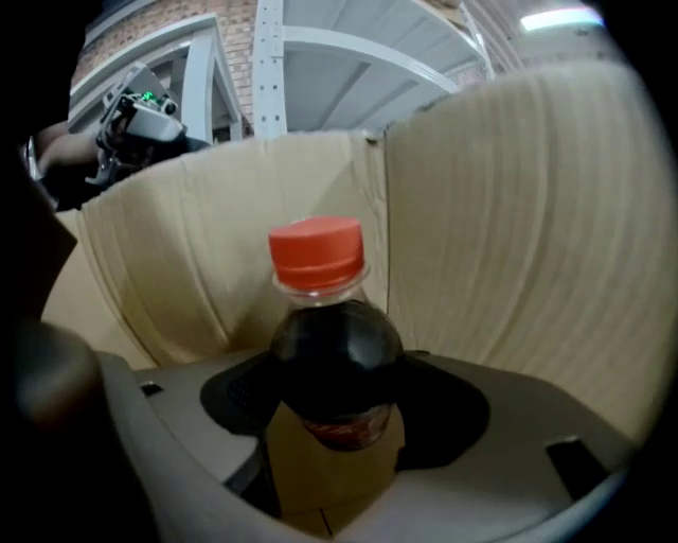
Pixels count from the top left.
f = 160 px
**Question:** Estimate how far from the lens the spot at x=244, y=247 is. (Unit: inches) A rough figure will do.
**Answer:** 5 in

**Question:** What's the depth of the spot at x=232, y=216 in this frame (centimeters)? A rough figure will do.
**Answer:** 11 cm

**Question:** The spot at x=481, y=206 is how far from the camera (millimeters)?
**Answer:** 67 mm

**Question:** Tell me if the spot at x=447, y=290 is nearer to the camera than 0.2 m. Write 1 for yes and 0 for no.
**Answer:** 1

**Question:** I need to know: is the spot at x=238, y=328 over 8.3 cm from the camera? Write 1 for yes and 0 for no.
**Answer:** 1

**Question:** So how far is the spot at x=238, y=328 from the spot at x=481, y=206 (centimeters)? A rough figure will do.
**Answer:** 21 cm

